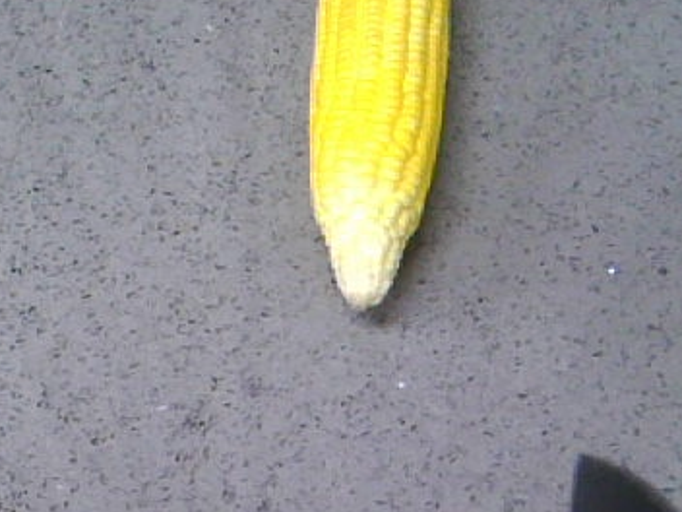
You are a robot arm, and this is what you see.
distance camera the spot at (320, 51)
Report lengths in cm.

Close to 34.9 cm.

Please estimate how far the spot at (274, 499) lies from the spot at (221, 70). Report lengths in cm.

Somewhere around 18.6 cm.

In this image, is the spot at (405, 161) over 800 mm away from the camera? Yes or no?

no

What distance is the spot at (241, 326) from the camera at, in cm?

I'd estimate 31.7 cm.

